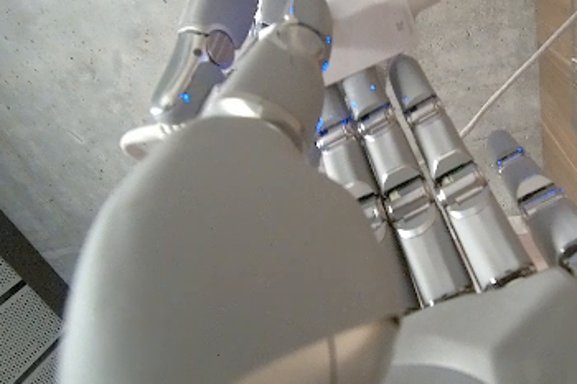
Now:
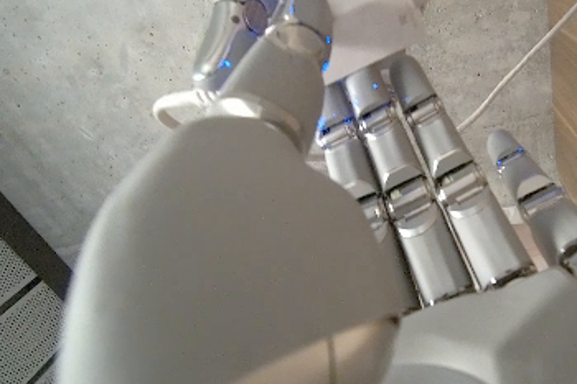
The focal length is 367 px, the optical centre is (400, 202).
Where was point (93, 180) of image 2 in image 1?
[82, 184]
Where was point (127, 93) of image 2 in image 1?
[120, 98]
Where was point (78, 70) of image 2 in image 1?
[70, 74]
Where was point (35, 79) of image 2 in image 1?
[26, 82]
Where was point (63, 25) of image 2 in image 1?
[57, 29]
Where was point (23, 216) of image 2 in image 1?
[10, 219]
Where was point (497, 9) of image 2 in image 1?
[487, 26]
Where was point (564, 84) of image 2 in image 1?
[551, 101]
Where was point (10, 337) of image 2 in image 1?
out of view
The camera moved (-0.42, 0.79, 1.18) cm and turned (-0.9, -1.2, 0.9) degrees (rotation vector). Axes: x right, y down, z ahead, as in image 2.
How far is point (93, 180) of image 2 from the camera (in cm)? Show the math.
Match in image 1: (82, 184)
Lens distortion: small
With the camera's turn undone = (82, 184) rotated by (0.9, 1.2, -0.9) degrees = (95, 183)
Disparity in y = 183 - 180 = 3 px, too small to triangulate
Estimated depth ≈ 100.4 cm
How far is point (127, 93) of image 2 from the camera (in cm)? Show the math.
Match in image 1: (120, 98)
Lens distortion: small, but non-square pixels can throw off triangulation
Estimated depth ≈ 87.1 cm
